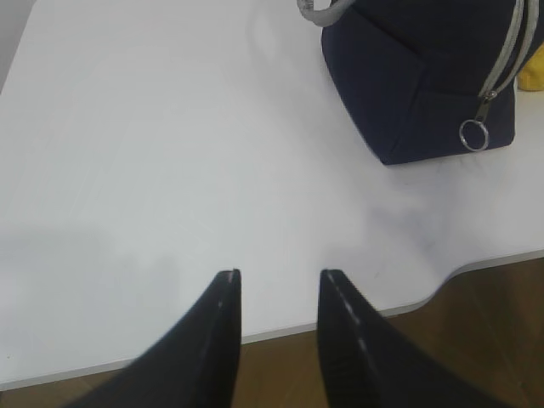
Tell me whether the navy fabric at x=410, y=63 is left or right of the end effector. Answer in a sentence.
The side of the gripper that the navy fabric at x=410, y=63 is on is the right.
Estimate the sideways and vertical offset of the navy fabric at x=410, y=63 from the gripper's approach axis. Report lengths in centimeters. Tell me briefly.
Go 9.8 cm to the right and 5.2 cm up.
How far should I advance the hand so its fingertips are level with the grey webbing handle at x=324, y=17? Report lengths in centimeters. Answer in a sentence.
Along the tool axis, the grey webbing handle at x=324, y=17 sits beyond the tool tip by 27.1 cm.
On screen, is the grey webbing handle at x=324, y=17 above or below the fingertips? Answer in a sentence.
The grey webbing handle at x=324, y=17 appears above the fingertips in the photo.
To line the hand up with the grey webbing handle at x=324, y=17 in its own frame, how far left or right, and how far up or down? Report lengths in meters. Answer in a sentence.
The gripper should go 0.038 m to the right and 0.084 m up.
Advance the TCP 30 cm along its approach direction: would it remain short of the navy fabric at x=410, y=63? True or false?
false
